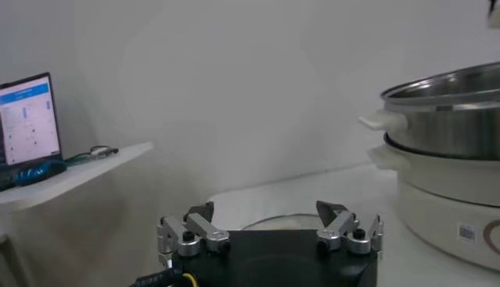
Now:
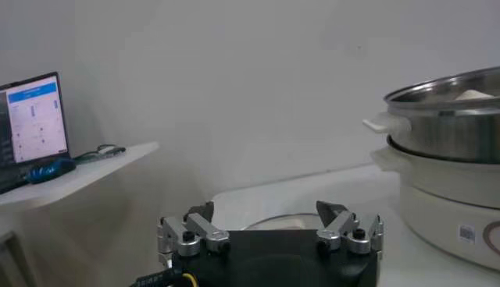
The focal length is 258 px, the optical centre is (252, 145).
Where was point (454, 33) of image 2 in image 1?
[451, 29]
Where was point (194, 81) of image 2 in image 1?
[189, 80]
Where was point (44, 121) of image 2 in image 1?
[37, 122]
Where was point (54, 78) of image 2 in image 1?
[46, 79]
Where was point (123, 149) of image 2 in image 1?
[116, 150]
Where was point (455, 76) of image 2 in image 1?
[453, 72]
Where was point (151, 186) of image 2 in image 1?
[147, 187]
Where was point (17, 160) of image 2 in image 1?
[9, 162]
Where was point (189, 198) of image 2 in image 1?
[185, 199]
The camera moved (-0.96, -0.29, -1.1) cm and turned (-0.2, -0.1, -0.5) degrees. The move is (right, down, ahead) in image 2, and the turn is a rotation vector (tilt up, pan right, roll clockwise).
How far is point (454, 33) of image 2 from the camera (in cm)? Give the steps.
Same point in image 1: (451, 29)
Lens distortion: small
Corrected for the turn = (451, 29) rotated by (0.2, 0.1, 0.5) degrees = (453, 30)
Shift in y = 30 − 33 = -3 px, too small to triangulate
Depth by eye ≈ 63.6 cm
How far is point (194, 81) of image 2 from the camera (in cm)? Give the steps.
Same point in image 1: (189, 80)
Lens distortion: small
Corrected for the turn = (189, 80) rotated by (0.2, 0.1, 0.5) degrees = (190, 79)
Shift in x = 190 − 194 = -4 px, too small to triangulate
Depth by eye ≈ 73.7 cm
